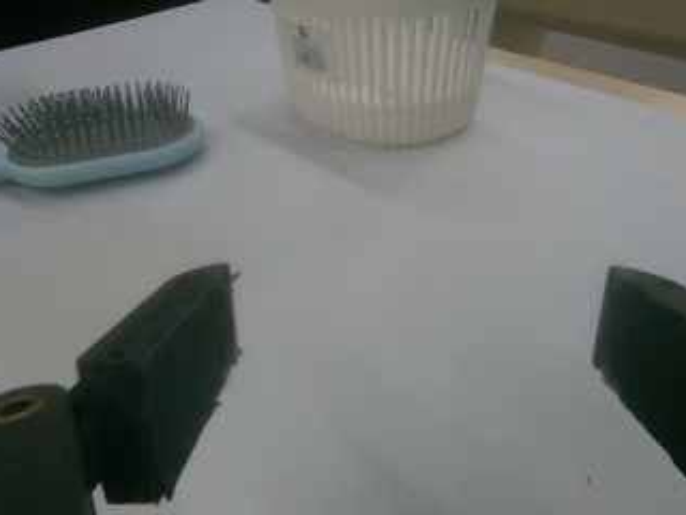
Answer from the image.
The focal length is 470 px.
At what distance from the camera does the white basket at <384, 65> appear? around 27.9cm
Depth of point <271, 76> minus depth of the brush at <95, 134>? around 12.0cm
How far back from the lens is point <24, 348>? around 20.8cm
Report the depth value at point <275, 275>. around 23.3cm
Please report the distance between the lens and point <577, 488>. around 15.3cm
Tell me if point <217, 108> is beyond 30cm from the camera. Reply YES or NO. YES
